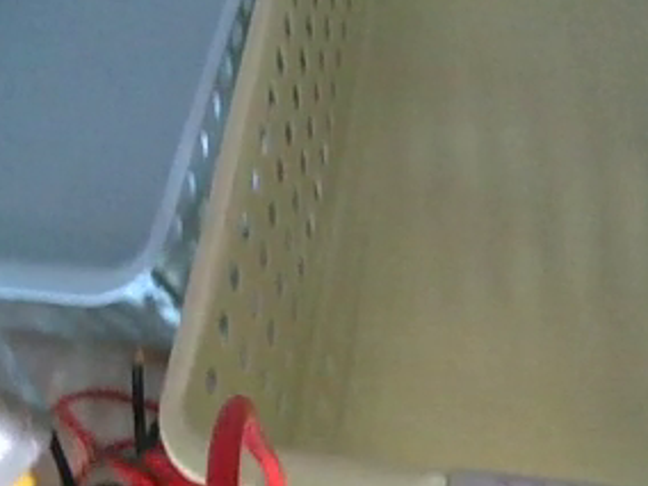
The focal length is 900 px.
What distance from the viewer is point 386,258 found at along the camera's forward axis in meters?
0.319

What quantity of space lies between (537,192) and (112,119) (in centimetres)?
17.9

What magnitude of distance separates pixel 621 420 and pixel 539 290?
1.87 inches

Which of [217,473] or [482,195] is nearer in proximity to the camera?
[217,473]

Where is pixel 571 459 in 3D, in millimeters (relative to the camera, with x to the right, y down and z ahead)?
(72, 64, 275)

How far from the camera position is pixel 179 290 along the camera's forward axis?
0.259m

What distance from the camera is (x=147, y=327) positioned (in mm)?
291

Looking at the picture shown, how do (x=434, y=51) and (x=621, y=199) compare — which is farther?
(x=434, y=51)

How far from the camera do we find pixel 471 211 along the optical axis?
320 millimetres

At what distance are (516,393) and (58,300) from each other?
0.469ft

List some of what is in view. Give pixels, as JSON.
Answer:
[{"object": "red cable", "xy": [227, 482]}]

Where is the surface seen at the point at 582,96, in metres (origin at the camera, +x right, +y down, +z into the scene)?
(0.090, -0.052, 0.330)

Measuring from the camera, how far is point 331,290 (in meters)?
0.317

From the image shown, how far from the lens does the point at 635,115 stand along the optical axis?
32.1cm

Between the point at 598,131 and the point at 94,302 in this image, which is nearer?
the point at 94,302

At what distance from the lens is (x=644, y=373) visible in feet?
0.921

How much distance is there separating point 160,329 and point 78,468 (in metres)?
0.063

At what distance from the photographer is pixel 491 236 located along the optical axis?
31.3 cm
